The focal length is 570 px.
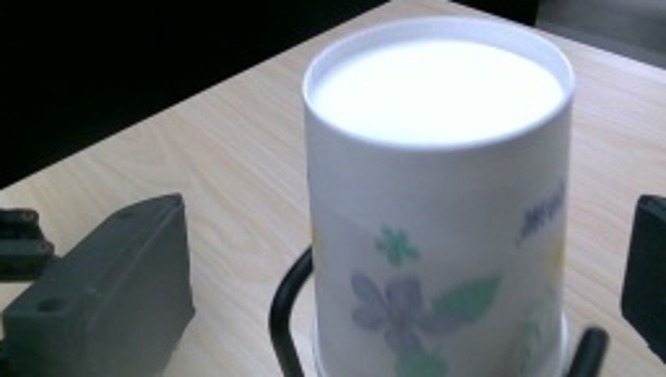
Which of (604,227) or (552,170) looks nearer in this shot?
(552,170)

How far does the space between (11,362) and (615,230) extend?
33.4 centimetres

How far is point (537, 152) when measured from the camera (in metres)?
0.106

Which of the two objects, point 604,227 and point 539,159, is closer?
point 539,159

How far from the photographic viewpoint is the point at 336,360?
0.470 feet

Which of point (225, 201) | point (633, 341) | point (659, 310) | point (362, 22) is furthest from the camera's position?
point (362, 22)

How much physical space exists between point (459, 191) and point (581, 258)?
0.809 ft

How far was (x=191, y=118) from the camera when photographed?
48.9 cm

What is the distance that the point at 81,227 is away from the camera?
1.318 ft

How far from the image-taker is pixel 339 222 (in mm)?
118

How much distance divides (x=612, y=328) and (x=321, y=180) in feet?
0.747

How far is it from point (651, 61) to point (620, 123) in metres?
1.527

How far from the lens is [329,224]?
122mm

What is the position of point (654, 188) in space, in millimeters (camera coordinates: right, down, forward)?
(204, 0, 350)

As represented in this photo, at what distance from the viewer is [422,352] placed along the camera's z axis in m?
0.123

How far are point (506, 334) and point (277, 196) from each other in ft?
0.940

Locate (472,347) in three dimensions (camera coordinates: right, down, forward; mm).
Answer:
(30, 34, 121)

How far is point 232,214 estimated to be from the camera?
1.276 feet

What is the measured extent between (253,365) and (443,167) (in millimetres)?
225

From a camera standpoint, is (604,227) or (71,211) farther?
(71,211)

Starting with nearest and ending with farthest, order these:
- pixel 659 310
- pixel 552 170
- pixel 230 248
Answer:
pixel 659 310, pixel 552 170, pixel 230 248

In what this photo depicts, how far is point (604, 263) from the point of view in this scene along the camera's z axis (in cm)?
31.1

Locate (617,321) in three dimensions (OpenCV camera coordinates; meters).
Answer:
(0.146, 0.068, 0.283)
